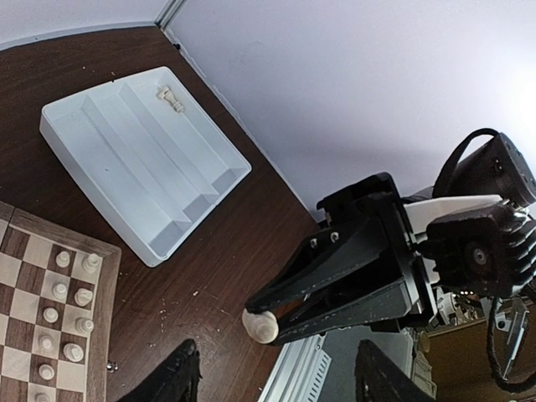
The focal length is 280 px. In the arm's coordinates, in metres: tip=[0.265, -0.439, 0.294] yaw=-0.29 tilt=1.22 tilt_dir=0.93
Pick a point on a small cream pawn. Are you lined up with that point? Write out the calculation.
Small cream pawn: pixel (62, 259)
Where the gripper would land, going straight down: (114, 361)
Error right in the image ≈ -0.091 m
Error up in the image ≈ 0.085 m
Image right, in the arm's axes = (cos(yaw), sin(yaw)) = (cos(-0.29), sin(-0.29)) = (0.958, -0.286)
Image up, in the arm's axes = (-sin(yaw), cos(yaw)) = (0.286, 0.958)
Move = error right * image right + error up * image up = -0.091 * (0.958, -0.286) + 0.085 * (0.286, 0.958) = (-0.063, 0.107) m
New position = tip + move = (0.265, -0.439) + (-0.063, 0.107) = (0.202, -0.332) m
Distance to move = sqrt((-0.063)^2 + 0.107^2) = 0.124 m
Lined up (within 0.02 m)? 0.124 >= 0.02, so no
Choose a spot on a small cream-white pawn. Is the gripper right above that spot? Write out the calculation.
Small cream-white pawn: pixel (261, 326)
Where the gripper would land, going straight down: (114, 361)
Error right in the image ≈ 0.007 m
Error up in the image ≈ 0.017 m
Image right, in the arm's axes = (cos(yaw), sin(yaw)) = (cos(-0.29), sin(-0.29)) = (0.958, -0.286)
Image up, in the arm's axes = (-sin(yaw), cos(yaw)) = (0.286, 0.958)
Move = error right * image right + error up * image up = 0.007 * (0.958, -0.286) + 0.017 * (0.286, 0.958) = (0.012, 0.014) m
New position = tip + move = (0.265, -0.439) + (0.012, 0.014) = (0.277, -0.425) m
Distance to move = sqrt(0.012^2 + 0.014^2) = 0.018 m
Lined up (within 0.02 m)? 0.018 < 0.02, so yes
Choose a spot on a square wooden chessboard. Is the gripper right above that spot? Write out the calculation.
Square wooden chessboard: pixel (32, 242)
Where the gripper would land, going straight down: (114, 361)
Error right in the image ≈ -0.132 m
Error up in the image ≈ 0.092 m
Image right, in the arm's axes = (cos(yaw), sin(yaw)) = (cos(-0.29), sin(-0.29)) = (0.958, -0.286)
Image up, in the arm's axes = (-sin(yaw), cos(yaw)) = (0.286, 0.958)
Move = error right * image right + error up * image up = -0.132 * (0.958, -0.286) + 0.092 * (0.286, 0.958) = (-0.100, 0.126) m
New position = tip + move = (0.265, -0.439) + (-0.100, 0.126) = (0.165, -0.313) m
Distance to move = sqrt((-0.100)^2 + 0.126^2) = 0.161 m
Lined up (within 0.02 m)? 0.161 >= 0.02, so no
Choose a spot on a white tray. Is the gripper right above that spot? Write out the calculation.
White tray: pixel (155, 167)
Where the gripper would land, going straight down: (114, 361)
Error right in the image ≈ -0.019 m (as if seen from straight overhead; perspective puts the point's pixel right of the landing spot)
Error up in the image ≈ 0.291 m
Image right, in the arm's axes = (cos(yaw), sin(yaw)) = (cos(-0.29), sin(-0.29)) = (0.958, -0.286)
Image up, in the arm's axes = (-sin(yaw), cos(yaw)) = (0.286, 0.958)
Move = error right * image right + error up * image up = -0.019 * (0.958, -0.286) + 0.291 * (0.286, 0.958) = (0.065, 0.284) m
New position = tip + move = (0.265, -0.439) + (0.065, 0.284) = (0.330, -0.155) m
Distance to move = sqrt(0.065^2 + 0.284^2) = 0.291 m
Lined up (within 0.02 m)? 0.291 >= 0.02, so no
